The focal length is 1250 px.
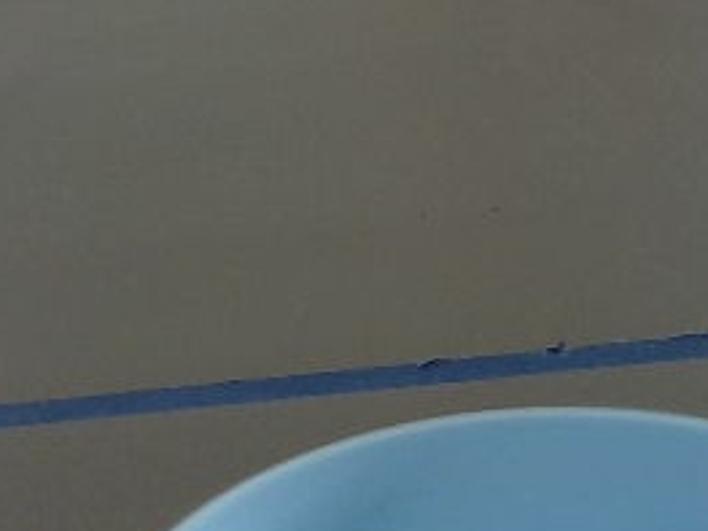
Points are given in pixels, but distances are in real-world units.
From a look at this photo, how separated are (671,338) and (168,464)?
4.79 inches

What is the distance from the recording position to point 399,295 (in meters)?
0.34

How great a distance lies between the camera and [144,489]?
0.907ft

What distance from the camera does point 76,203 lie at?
41.0cm

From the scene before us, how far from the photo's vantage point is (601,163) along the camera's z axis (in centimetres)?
39.2

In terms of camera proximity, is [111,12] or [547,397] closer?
[547,397]

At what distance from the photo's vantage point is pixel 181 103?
1.583 feet

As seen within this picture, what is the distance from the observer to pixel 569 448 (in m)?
0.17

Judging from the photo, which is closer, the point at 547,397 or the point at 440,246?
the point at 547,397

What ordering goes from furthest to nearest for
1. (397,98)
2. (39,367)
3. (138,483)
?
1. (397,98)
2. (39,367)
3. (138,483)

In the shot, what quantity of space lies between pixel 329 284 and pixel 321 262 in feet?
0.04

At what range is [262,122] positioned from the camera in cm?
45.6

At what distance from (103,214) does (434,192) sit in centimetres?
10.5

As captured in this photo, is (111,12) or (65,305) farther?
(111,12)

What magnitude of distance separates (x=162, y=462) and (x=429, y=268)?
0.318 ft

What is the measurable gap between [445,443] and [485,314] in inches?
5.96

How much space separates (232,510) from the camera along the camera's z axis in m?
0.16

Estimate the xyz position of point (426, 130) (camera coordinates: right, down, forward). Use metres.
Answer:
(0.025, -0.047, 0.431)

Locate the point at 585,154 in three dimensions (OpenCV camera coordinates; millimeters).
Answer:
(74, -35, 398)

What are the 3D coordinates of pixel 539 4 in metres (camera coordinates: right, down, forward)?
(0.082, -0.115, 0.542)

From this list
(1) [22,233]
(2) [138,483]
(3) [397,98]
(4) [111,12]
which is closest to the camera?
(2) [138,483]

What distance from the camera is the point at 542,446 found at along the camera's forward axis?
17.2 cm

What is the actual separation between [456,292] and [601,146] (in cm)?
9.9
